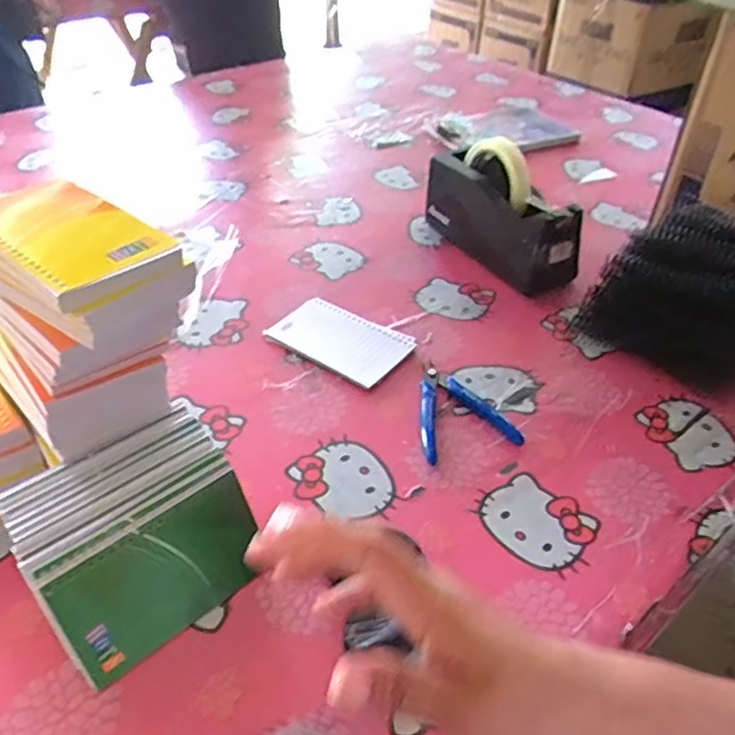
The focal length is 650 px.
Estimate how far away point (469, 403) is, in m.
0.57
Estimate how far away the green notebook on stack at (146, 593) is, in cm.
41.4
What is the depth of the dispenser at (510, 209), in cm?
75.1
